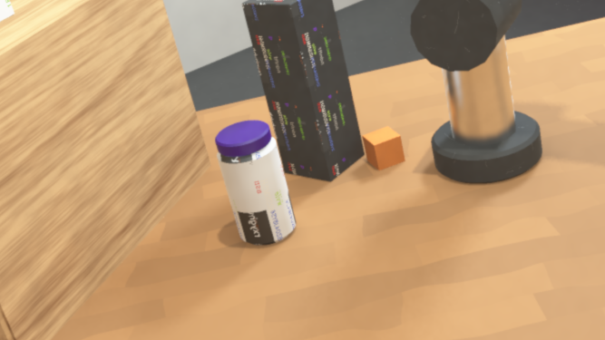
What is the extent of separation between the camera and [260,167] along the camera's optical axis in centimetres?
90.2

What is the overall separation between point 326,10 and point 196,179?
280 mm

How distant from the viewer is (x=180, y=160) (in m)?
1.085

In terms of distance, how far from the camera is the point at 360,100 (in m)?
1.233

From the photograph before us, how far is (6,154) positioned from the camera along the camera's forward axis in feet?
2.693

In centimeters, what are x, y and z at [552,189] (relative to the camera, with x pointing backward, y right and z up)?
(-92.3, 25.6, -2.0)

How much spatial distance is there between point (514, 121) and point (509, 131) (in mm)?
19

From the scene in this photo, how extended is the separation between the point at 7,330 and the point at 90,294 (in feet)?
0.387

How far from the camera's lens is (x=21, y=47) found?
0.837 metres

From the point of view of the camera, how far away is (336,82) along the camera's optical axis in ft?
3.348

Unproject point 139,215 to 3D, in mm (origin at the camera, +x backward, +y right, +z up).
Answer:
(-1009, -186, -52)

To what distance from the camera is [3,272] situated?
817 millimetres

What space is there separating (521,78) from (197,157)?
43.7 centimetres

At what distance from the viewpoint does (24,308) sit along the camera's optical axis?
2.767 ft

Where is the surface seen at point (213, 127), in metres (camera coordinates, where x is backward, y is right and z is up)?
(-1.261, -0.126, 0.061)

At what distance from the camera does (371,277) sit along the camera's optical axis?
0.854m
